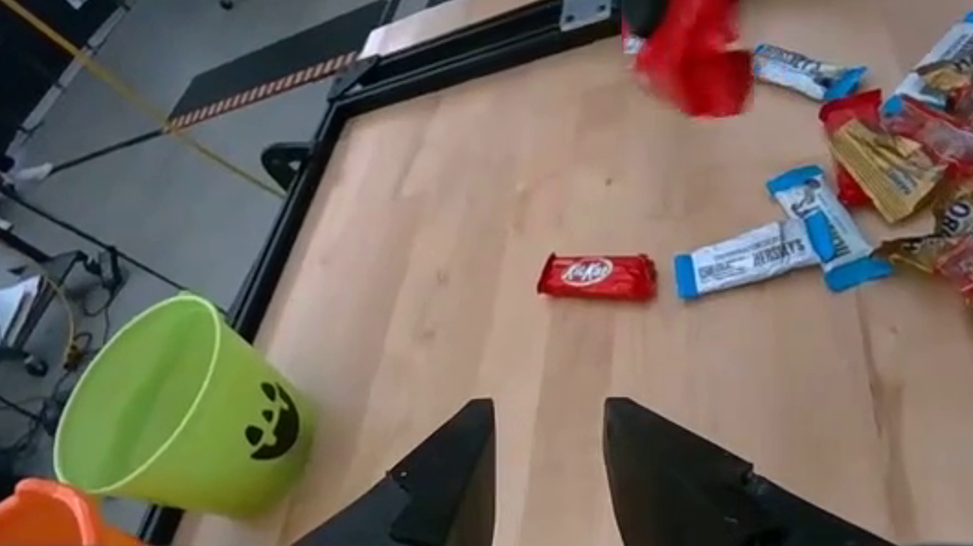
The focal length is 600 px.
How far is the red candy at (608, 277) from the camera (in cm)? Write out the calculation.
Actual size ≈ 8.0 cm
Opposite edges: (541, 276), (655, 278)
Apparent size = √((655 - 541)² + (278 - 276)²) = 114 px
Distance = focal length · actual size / apparent size = 600 · 8.0 / 114 = 42.1 cm
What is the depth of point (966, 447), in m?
0.28
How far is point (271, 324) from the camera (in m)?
0.56
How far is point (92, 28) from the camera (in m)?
4.82
